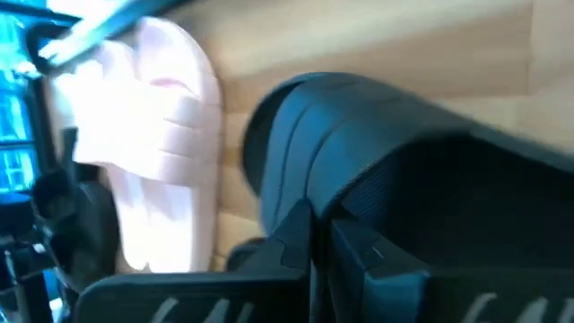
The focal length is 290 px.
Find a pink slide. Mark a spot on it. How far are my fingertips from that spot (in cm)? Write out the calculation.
Where the fingertips would meet: at (321, 211), depth ≈ 10.9 cm
Pink slide: at (148, 120), depth ≈ 22.6 cm
Ahead = object depth - fingertip depth = 22.6 - 10.9 = 11.7 cm
Right of the fingertips ≈ -12.4 cm
Down from the fingertips ≈ -5.1 cm
Total distance = √(ahead² + right² + down²) = √(11.7² + (-12.4)² + (-5.1)²) = 17.8 cm
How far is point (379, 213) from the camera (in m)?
0.146
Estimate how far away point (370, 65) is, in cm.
16.8
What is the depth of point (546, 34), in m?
0.120
